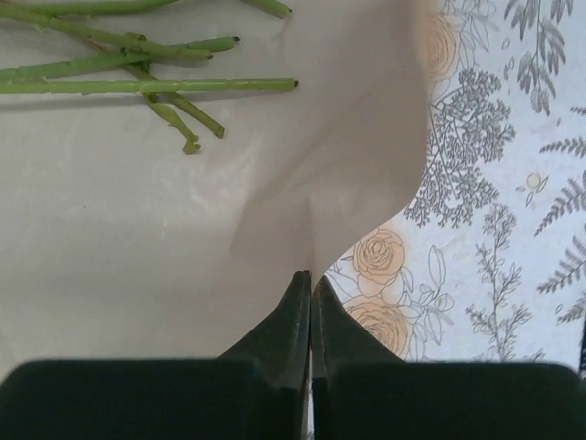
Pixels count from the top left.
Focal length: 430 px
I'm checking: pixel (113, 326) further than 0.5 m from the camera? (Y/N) N
